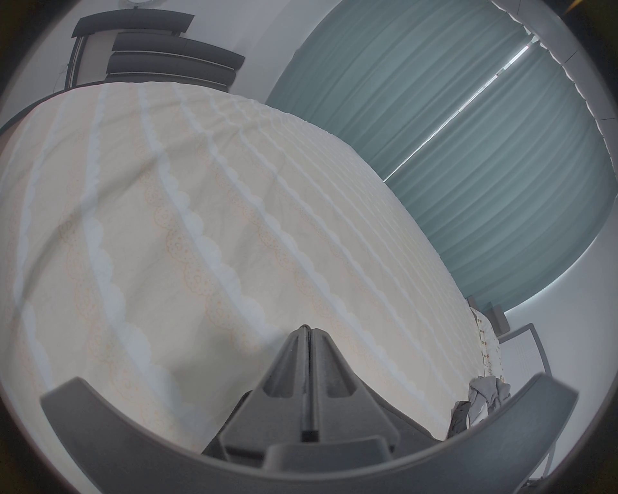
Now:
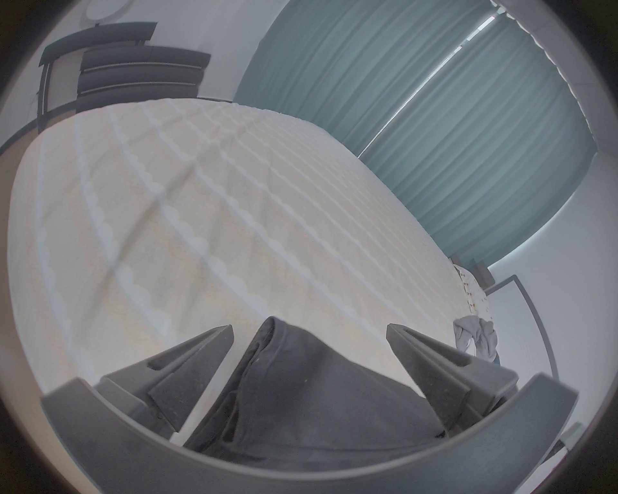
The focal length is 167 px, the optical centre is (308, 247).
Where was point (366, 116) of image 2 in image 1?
[395, 138]
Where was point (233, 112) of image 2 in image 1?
[249, 107]
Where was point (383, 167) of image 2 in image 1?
[409, 194]
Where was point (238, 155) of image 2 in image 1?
[235, 153]
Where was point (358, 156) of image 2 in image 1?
[384, 180]
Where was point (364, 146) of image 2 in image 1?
[391, 170]
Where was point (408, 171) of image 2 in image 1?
[434, 202]
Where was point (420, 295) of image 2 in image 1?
[443, 360]
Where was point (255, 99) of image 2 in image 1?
[283, 108]
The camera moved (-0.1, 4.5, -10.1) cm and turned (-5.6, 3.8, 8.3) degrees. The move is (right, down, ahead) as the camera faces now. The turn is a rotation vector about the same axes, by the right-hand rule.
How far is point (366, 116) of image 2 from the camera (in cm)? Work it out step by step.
Same point in image 1: (395, 138)
Lens distortion: too large to triangulate
Depth by eye ~ 108.7 cm
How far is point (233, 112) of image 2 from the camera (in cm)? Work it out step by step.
Same point in image 1: (249, 107)
Lens distortion: too large to triangulate
Depth by eye ~ 39.9 cm
